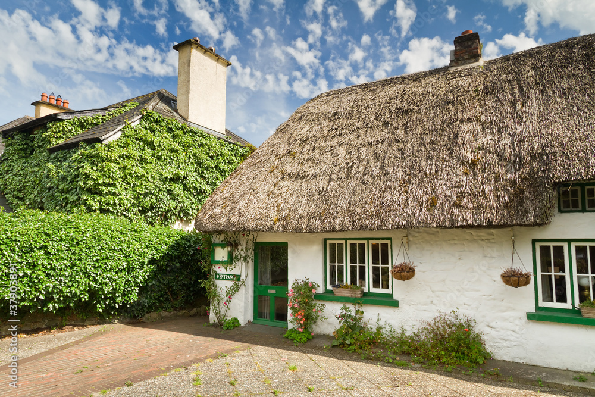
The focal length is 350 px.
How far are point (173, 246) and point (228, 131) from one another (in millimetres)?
7597

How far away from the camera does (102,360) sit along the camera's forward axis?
232 inches

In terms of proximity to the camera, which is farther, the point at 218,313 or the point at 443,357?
the point at 218,313

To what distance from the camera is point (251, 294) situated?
8.23 m

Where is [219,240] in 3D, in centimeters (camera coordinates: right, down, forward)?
(-194, 104, 856)

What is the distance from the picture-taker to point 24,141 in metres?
12.1

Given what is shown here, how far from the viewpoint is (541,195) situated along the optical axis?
203 inches

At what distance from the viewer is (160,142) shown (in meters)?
11.0

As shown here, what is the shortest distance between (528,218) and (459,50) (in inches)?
213

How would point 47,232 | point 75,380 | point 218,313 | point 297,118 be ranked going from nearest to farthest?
point 75,380 < point 47,232 < point 218,313 < point 297,118

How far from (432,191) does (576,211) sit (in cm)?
208

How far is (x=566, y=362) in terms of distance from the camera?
16.8 ft

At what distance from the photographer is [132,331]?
795 centimetres

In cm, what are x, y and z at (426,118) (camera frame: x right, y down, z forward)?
(276, -172, 741)

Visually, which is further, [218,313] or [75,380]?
[218,313]

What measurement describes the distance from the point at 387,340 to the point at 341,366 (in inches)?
49.3

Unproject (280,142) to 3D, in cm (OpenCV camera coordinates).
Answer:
(-45, -150, 929)

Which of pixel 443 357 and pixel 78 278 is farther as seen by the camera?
pixel 78 278

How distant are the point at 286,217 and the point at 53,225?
484 centimetres

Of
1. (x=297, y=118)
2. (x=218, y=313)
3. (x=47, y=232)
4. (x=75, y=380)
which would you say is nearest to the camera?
(x=75, y=380)

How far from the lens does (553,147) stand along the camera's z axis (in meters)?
5.49

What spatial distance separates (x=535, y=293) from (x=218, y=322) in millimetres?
6525

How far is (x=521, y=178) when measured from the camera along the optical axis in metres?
5.46
